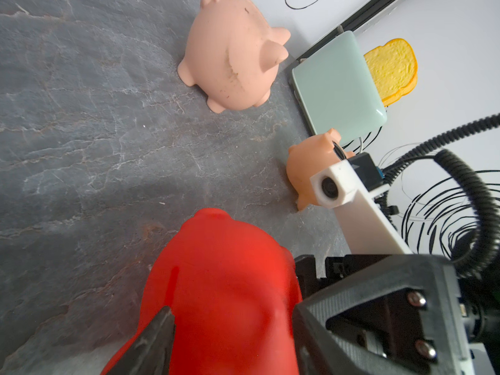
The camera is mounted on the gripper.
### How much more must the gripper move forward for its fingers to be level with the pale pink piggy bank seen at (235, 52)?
0.191 meters in the pointing direction.

